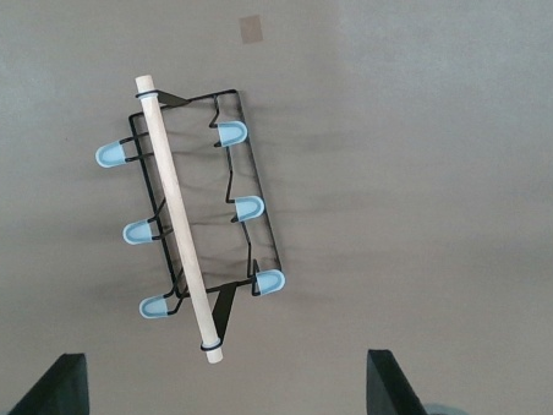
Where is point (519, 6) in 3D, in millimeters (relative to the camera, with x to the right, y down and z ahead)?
(275, -228, 532)

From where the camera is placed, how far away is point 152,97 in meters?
0.370

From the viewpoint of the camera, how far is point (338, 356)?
0.603 m

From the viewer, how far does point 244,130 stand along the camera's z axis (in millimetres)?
409

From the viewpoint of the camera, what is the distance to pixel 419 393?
24.11 inches

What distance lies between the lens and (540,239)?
1.904ft

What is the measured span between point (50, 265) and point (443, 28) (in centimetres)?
54.5

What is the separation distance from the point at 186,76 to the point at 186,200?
0.477ft

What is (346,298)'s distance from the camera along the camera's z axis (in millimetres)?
590

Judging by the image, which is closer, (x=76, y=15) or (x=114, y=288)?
(x=76, y=15)

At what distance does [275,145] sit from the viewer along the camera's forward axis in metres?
0.556

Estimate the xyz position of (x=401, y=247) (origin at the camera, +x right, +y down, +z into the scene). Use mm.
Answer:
(150, 48, 580)

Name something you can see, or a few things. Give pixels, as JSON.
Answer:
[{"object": "holder", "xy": [196, 214]}]

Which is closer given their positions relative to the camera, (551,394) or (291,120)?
(291,120)

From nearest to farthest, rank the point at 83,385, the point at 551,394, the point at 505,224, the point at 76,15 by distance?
the point at 83,385 → the point at 76,15 → the point at 505,224 → the point at 551,394

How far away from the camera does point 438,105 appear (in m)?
0.551

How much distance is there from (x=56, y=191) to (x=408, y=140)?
423 millimetres

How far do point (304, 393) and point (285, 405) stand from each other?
0.094 ft
